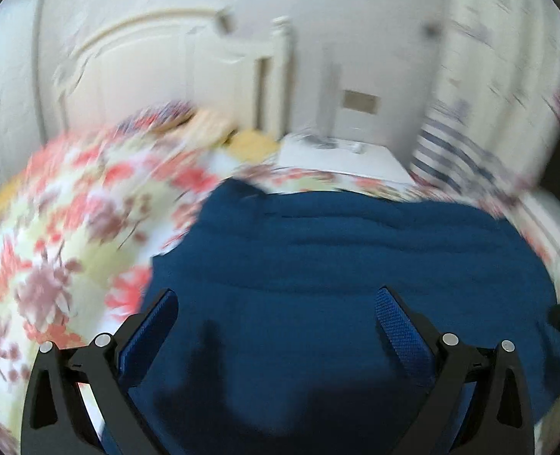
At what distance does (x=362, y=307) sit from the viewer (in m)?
0.14

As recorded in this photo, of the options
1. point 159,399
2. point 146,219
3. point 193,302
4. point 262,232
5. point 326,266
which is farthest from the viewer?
point 146,219

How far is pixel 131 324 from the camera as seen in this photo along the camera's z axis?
72 mm

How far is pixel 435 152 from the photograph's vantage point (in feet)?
2.31

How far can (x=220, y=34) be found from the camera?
722mm

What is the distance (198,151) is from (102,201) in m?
0.20

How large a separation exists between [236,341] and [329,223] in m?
0.13

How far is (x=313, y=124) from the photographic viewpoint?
0.99 meters

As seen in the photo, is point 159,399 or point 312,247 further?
point 312,247

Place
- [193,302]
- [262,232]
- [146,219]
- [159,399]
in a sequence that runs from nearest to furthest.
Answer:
[159,399]
[193,302]
[262,232]
[146,219]

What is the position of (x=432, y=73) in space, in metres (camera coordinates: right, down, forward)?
(0.706, -0.701, 0.738)

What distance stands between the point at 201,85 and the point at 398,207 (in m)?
1.02

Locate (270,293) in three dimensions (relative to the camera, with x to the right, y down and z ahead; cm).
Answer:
(-0.6, 4.3, 15.0)

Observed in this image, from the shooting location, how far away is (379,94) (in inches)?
34.00

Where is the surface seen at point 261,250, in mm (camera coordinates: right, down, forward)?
(-14, 18, 181)

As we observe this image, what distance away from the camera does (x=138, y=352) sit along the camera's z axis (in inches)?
2.56

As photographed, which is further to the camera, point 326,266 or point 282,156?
point 282,156

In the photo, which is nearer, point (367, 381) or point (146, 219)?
point (367, 381)

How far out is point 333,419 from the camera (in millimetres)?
91

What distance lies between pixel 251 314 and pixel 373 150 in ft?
3.20

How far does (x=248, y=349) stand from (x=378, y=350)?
0.252 feet

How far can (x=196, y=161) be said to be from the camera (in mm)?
361

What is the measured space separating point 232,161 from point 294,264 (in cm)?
29.0
